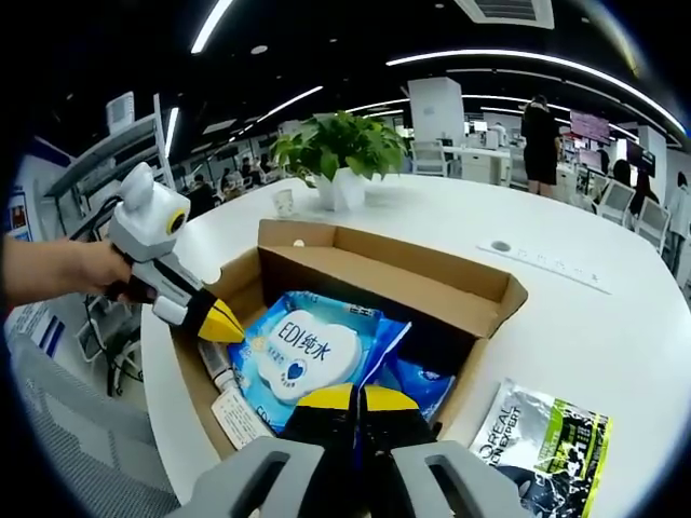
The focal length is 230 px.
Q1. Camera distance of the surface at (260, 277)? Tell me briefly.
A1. The camera is 0.306 m from the surface at (260, 277).

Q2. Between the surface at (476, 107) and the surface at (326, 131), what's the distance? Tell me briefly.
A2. Roughly 6.380 m in a straight line.

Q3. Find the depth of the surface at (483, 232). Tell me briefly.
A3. That's 0.431 m.

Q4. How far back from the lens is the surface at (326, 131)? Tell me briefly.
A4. I'd estimate 0.471 m.

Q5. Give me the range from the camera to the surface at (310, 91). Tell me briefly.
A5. I'd estimate 4.149 m.

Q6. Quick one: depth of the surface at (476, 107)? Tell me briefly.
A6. 4.124 m or so.

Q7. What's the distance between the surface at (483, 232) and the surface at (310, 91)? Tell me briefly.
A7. My estimate is 5.968 m.

